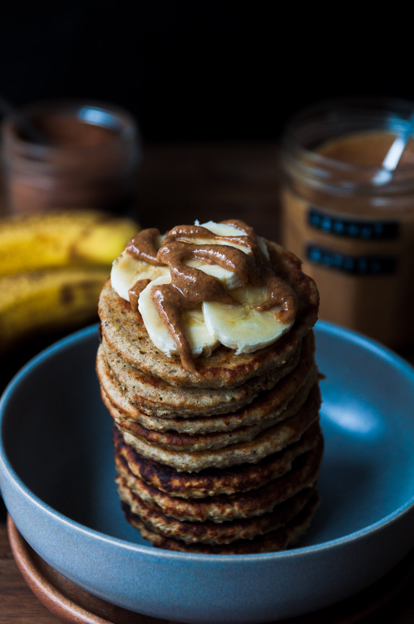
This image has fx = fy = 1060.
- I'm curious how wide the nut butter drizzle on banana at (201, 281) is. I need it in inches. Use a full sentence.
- The breadth of the nut butter drizzle on banana at (201, 281) is about 2.5in.
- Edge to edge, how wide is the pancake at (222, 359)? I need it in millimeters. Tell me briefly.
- The true width of the pancake at (222, 359) is 78mm.
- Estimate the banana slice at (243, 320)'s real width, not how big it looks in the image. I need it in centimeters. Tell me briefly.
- The true width of the banana slice at (243, 320) is 3.3cm.
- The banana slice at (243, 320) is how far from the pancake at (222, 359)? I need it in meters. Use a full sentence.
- Measured point to point, the pancake at (222, 359) and the banana slice at (243, 320) are 0.017m apart.
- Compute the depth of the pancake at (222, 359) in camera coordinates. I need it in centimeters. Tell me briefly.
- The pancake at (222, 359) is at a depth of 40.0cm.
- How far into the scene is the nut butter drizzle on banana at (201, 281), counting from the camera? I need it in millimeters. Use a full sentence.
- From the viewpoint of this photo, the nut butter drizzle on banana at (201, 281) is 398mm away.
